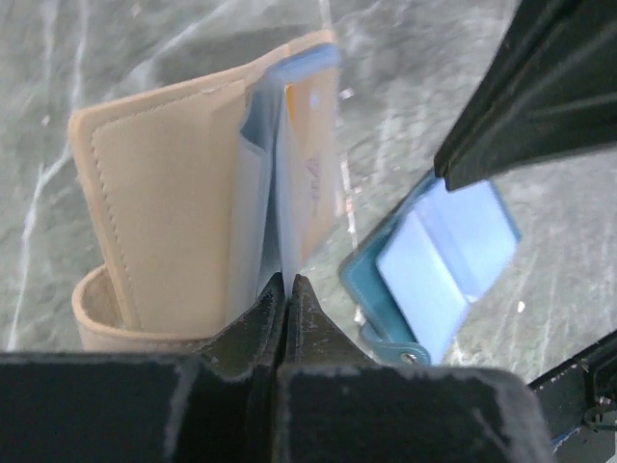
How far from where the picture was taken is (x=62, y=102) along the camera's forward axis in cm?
18.2

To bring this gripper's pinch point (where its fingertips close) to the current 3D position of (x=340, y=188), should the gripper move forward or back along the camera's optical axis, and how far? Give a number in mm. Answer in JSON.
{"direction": "forward", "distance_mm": 110}

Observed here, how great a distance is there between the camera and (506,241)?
33.0 centimetres

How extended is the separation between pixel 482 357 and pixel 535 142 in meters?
0.235

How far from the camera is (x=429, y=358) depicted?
0.887 ft

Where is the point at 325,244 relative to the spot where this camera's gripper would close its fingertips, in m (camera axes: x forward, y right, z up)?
(0.106, 0.016, 0.010)

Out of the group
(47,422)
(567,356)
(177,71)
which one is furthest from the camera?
(567,356)

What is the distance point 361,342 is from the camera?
0.270 m

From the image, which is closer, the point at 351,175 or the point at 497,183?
the point at 351,175

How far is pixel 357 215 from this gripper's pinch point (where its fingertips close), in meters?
0.127

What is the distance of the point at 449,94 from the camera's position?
31.0cm

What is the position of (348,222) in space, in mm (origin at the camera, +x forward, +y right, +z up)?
(264, 25, 6)

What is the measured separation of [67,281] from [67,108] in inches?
3.02

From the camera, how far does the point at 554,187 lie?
0.386m

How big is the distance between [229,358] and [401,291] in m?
0.200

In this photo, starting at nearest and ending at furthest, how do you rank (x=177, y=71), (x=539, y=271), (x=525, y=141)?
(x=525, y=141) → (x=177, y=71) → (x=539, y=271)

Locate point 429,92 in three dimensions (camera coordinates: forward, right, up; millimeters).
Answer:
(299, 87, 100)

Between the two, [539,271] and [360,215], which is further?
[539,271]

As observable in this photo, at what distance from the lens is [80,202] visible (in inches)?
7.36

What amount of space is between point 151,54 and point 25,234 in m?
0.101

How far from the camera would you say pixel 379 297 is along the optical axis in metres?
0.263

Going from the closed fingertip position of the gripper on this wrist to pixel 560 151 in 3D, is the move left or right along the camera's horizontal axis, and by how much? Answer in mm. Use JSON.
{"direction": "right", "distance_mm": 101}

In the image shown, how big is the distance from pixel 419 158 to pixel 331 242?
95mm

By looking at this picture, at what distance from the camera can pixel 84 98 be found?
18.7cm

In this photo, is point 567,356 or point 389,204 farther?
point 567,356

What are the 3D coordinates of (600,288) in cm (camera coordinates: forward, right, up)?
(43.8, 31.1, -6.1)

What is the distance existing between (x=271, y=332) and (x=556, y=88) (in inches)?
4.89
